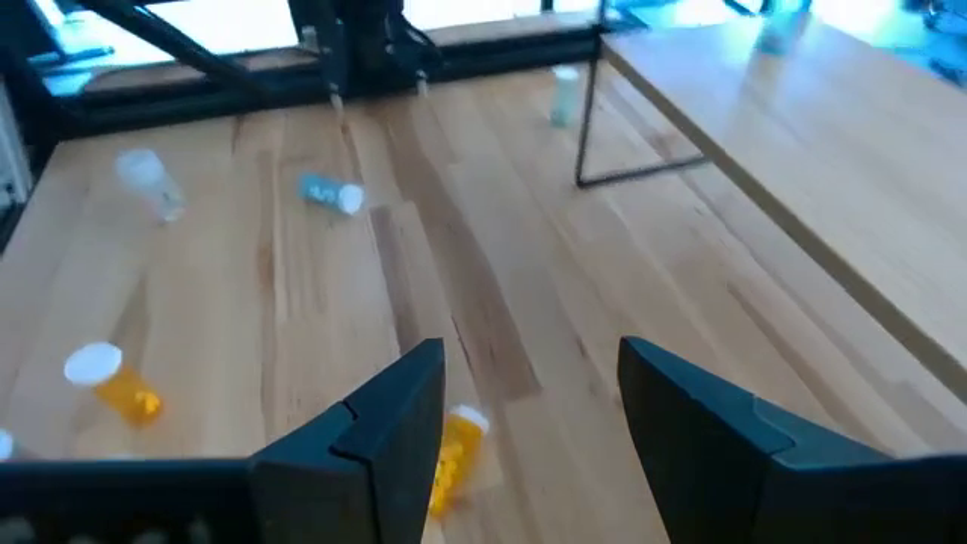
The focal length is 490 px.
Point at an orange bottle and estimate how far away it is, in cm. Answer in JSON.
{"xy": [464, 425], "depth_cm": 30.1}
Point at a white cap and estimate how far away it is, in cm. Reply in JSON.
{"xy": [92, 364], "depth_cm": 28.2}
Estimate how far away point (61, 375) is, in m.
0.344
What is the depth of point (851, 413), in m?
0.329
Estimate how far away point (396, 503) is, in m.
0.070
